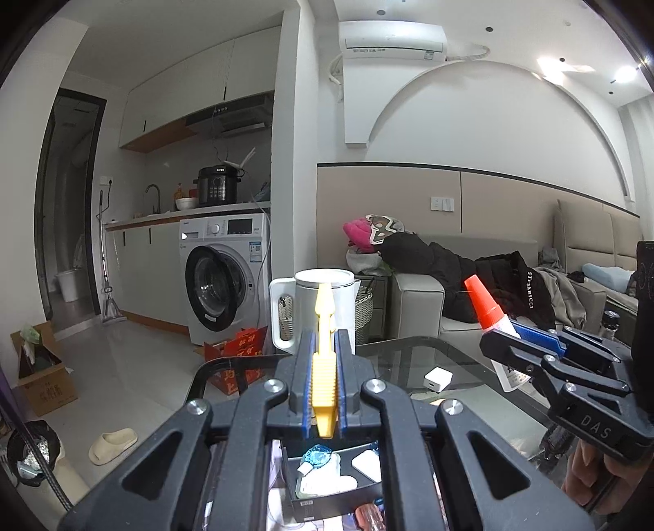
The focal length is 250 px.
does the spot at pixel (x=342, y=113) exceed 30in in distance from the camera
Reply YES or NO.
YES
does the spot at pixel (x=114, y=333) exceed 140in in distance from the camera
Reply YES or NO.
NO
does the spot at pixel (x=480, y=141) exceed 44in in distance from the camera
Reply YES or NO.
YES
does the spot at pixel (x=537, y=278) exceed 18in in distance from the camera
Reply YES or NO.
YES
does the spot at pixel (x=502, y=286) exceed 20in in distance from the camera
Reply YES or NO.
YES
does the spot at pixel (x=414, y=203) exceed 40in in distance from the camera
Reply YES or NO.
YES
